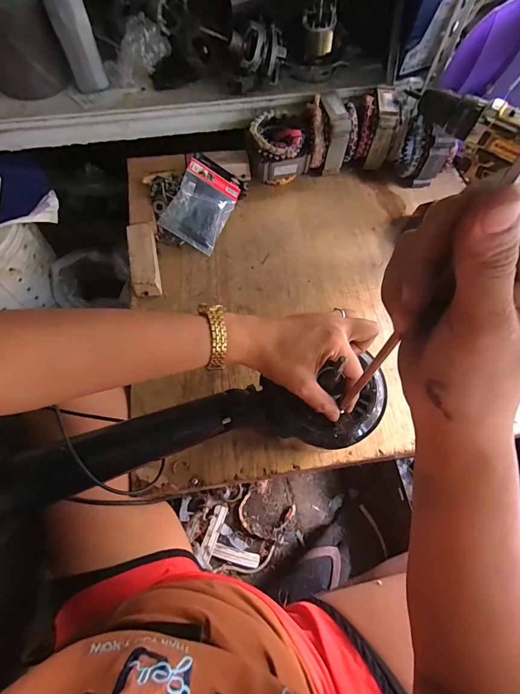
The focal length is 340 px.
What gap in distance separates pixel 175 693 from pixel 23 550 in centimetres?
30.2

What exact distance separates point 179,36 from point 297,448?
74.8cm

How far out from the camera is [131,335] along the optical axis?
241 millimetres

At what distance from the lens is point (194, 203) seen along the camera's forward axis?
586mm

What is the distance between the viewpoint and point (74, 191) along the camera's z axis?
27.12 inches

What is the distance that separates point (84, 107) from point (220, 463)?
643 mm

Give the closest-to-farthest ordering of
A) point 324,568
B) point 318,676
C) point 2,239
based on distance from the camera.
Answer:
point 318,676 → point 2,239 → point 324,568

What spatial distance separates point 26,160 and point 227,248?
0.430 m

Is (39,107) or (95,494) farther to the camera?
(39,107)

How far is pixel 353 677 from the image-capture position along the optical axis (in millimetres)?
374

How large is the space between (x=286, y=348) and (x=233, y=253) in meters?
0.349

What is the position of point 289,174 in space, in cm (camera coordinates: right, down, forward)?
(5.7, -32.7, 63.9)

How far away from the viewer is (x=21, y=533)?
404mm

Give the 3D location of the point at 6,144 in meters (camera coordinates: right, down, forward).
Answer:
(-0.456, -0.364, 0.608)

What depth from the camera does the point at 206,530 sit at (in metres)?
0.693

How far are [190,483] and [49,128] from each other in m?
0.648

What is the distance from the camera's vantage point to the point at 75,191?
0.690 metres

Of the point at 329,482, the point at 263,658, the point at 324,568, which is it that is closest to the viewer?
the point at 263,658

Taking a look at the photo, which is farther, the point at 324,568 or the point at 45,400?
the point at 324,568

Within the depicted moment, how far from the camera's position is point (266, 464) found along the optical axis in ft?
1.480

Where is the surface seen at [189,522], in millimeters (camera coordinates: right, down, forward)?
(-144, 360, 694)

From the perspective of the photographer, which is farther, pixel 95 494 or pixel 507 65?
pixel 507 65

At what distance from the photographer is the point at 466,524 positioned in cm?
18.4
